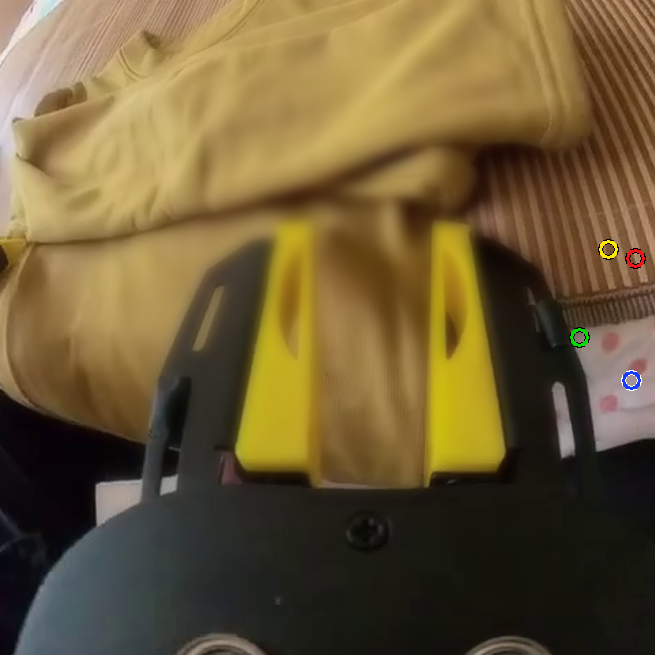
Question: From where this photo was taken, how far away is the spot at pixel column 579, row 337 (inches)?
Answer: About 6in.

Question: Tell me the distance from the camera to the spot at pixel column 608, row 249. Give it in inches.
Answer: About 6in.

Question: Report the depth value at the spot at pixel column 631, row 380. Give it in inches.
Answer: About 6in.

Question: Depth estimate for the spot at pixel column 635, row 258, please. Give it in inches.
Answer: About 5in.

